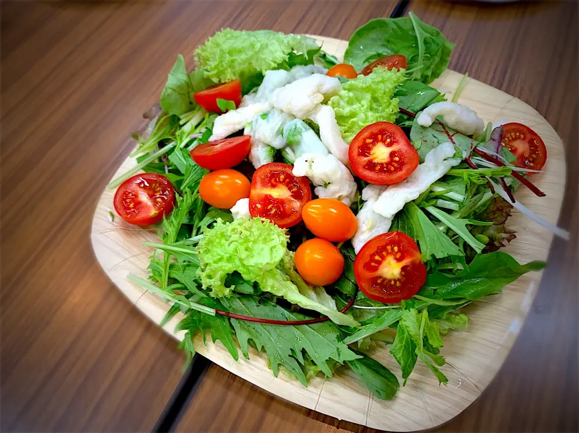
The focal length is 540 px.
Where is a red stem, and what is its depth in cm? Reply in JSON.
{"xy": [283, 322], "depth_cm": 22.1}
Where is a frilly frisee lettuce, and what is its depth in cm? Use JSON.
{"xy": [258, 264], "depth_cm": 21.5}
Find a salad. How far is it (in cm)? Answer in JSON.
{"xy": [326, 201], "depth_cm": 22.9}
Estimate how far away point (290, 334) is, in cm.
21.9
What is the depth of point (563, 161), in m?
0.246
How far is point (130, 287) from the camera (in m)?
0.251
